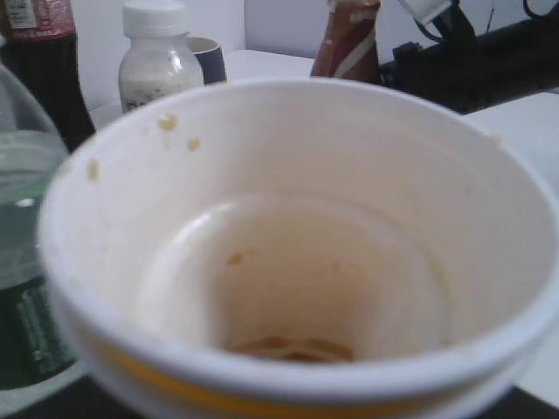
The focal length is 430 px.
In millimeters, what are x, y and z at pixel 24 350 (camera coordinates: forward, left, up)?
(170, 100, -61)

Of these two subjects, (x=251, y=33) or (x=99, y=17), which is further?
(x=251, y=33)

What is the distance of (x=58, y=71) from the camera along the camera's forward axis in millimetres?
337

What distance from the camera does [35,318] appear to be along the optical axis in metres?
0.165

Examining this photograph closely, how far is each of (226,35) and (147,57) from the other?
48.2 cm

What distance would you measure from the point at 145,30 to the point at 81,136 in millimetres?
143

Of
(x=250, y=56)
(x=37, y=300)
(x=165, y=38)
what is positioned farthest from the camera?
(x=250, y=56)

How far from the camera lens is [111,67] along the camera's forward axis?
0.517 meters

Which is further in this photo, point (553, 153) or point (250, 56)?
point (250, 56)

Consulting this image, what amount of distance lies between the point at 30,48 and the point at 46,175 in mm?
216

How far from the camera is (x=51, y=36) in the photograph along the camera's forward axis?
0.323 m

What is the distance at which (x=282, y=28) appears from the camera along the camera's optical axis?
0.727 metres

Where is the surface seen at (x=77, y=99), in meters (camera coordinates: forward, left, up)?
(0.362, 0.169, 0.080)

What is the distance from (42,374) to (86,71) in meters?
0.396

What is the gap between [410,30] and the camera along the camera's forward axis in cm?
64.1

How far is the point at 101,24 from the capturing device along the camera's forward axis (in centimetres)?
49.1

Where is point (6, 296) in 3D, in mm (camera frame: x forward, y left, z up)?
(156, 98, -37)

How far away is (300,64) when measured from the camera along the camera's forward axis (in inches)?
26.67

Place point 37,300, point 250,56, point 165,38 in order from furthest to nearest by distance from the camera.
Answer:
point 250,56, point 165,38, point 37,300

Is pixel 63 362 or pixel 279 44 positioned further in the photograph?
pixel 279 44

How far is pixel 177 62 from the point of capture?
0.928 feet
